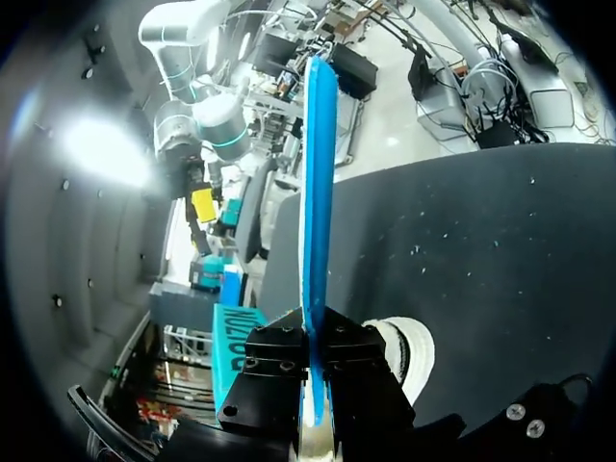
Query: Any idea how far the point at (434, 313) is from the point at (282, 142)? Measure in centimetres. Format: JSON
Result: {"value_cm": 338.5}
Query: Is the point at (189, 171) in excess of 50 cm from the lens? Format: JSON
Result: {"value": false}
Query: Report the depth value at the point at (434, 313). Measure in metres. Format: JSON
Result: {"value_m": 0.154}
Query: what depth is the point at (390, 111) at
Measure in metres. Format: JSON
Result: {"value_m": 1.315}
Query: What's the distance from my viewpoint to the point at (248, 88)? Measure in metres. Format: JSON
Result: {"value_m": 1.358}
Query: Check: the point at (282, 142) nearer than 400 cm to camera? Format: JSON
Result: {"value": true}
